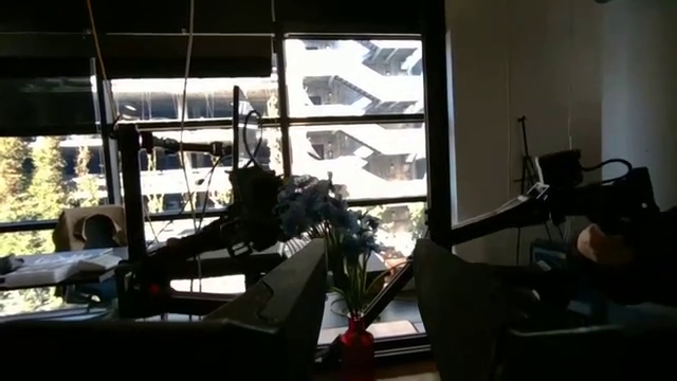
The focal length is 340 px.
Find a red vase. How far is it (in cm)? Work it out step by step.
Location: (355, 339)
Edges: (341, 349), (373, 348)
Size in pixels = sqrt((373 - 341)**2 + (349 - 348)**2) = 32 px
True size ~ 6.1 cm
Distance = focal length * true size / size in pixels = 340 * 6.1 / 32 = 64.8 cm
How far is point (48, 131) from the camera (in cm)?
287.0
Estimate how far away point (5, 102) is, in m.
2.789
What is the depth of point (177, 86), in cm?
303.3
